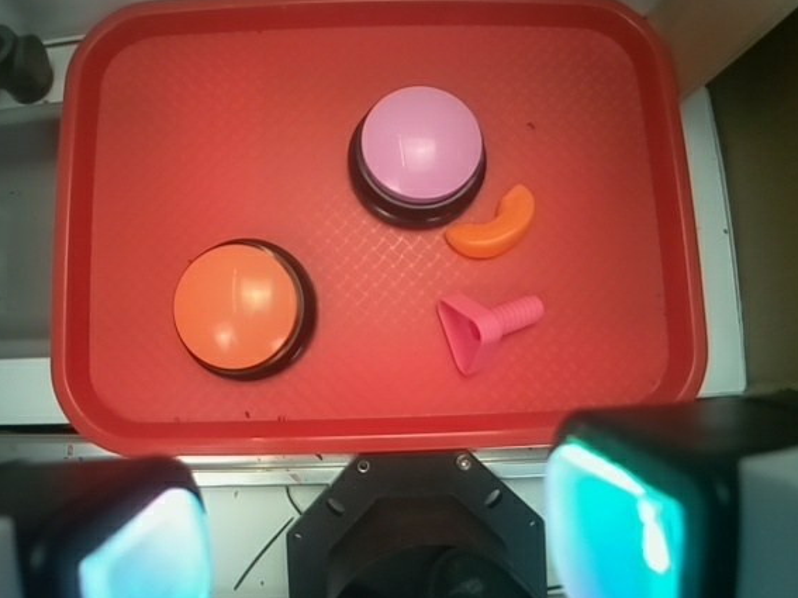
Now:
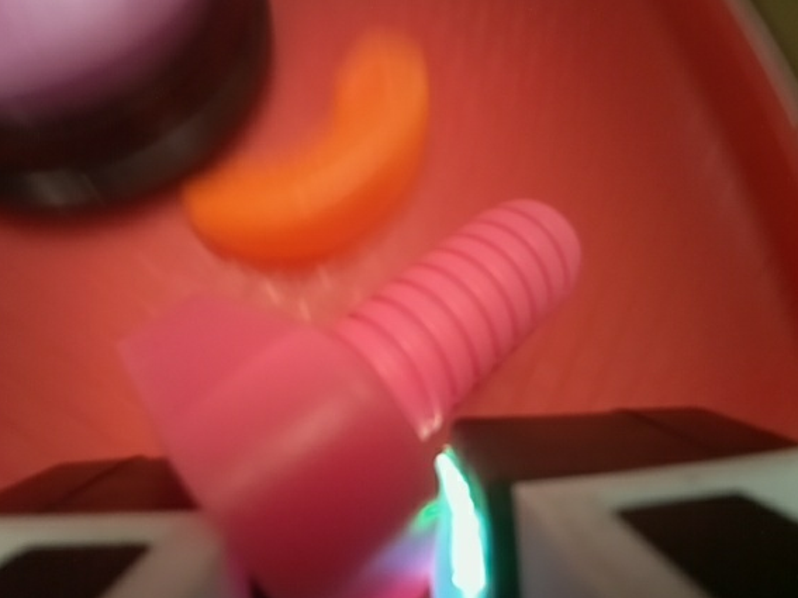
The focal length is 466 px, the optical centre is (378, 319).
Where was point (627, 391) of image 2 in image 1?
[581, 327]
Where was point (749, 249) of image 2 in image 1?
[657, 287]
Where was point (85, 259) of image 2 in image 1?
[409, 242]
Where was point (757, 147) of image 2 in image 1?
[674, 245]
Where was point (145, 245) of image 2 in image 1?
[429, 241]
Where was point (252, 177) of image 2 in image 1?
[471, 229]
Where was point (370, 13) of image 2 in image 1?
[522, 162]
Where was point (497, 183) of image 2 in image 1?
[554, 241]
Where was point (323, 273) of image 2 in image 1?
[484, 262]
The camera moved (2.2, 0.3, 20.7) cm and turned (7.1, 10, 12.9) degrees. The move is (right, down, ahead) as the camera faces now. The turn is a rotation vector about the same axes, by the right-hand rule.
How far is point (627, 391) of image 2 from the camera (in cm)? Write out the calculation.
Same point in image 1: (581, 327)
Lens distortion: small
Without the rotation = (581, 327) rotated by (-7.1, -10, -12.9) degrees = (495, 348)
Disparity in x = 495 − 627 = -132 px
Pixels from centre = 495 − 378 = 117 px
Depth = (focal length × move right − pixels from centre × move ahead) ÷ disparity = (466 × 2.2 − 117 × 20.7) ÷ (-132) = (1025.2 − 2421.9) ÷ (-132) = -1396.7 ÷ (-132) = 10.6 cm
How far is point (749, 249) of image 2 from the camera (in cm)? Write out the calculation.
Same point in image 1: (657, 287)
Lens distortion: too large to triangulate
Depth by eye ≈ 12.2 cm
